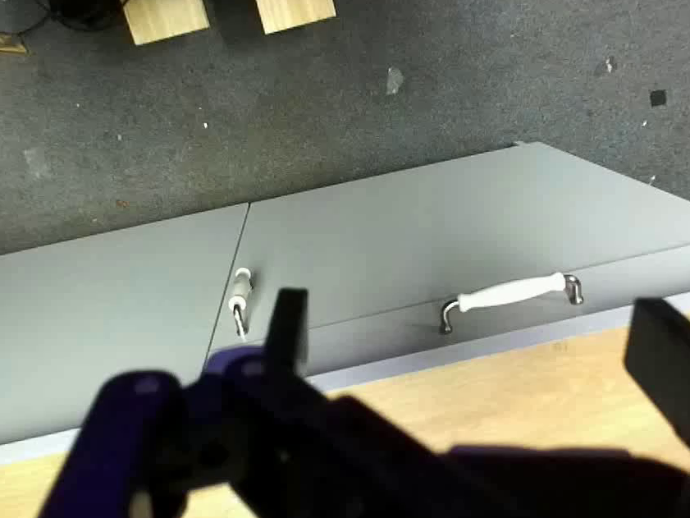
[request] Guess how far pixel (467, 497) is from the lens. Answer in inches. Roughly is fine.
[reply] 3 inches
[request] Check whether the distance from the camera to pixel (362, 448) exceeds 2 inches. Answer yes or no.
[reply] yes
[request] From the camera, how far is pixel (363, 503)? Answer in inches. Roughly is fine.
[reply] 3 inches
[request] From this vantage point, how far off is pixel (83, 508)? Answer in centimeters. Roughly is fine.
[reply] 8 centimeters
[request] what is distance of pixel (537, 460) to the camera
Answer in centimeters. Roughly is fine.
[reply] 10 centimeters
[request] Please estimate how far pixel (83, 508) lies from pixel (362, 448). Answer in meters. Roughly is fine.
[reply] 0.04 meters
